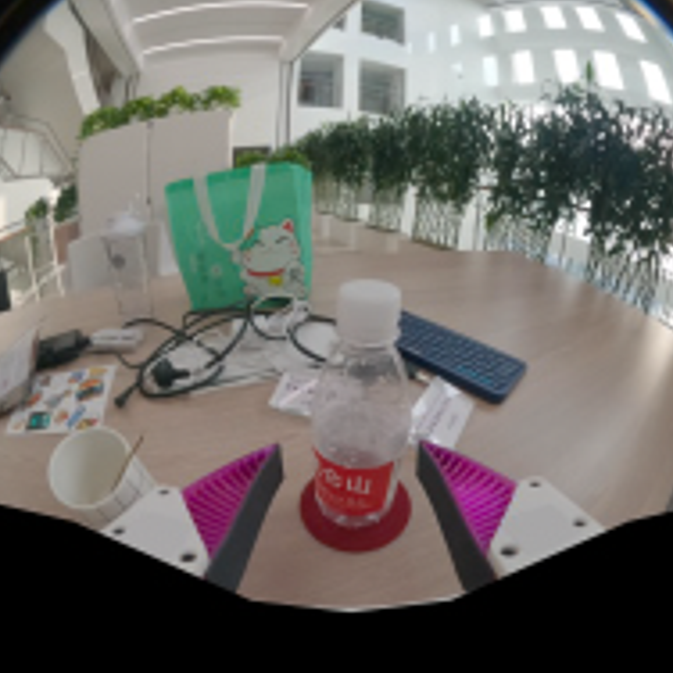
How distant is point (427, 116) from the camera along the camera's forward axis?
2.26 metres

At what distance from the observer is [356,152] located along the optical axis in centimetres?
346.7

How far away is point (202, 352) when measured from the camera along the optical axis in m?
0.41

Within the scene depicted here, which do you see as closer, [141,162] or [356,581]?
[356,581]

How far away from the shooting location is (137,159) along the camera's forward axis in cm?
188.8

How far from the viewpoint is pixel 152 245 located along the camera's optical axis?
2.625 ft

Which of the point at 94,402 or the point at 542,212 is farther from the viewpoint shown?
the point at 542,212

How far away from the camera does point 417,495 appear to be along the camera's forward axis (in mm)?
229

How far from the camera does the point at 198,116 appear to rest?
6.340ft

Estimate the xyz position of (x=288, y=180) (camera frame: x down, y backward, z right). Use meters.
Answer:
(-0.252, -0.461, -0.081)

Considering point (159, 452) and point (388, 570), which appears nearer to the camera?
point (388, 570)

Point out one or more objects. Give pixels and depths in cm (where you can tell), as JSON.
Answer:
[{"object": "white paper cup", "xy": [94, 474]}, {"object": "clear plastic bottle", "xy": [359, 431]}, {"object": "keyboard", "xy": [460, 359], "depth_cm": 39.1}]

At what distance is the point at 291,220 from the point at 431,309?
0.31 metres

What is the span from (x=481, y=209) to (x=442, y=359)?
95.41 inches

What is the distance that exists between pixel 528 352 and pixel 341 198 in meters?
3.92

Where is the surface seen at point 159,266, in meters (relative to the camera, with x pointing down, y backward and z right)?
(-0.210, -0.836, -0.550)

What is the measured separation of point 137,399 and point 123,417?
0.117 feet

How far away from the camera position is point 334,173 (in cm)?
373.1
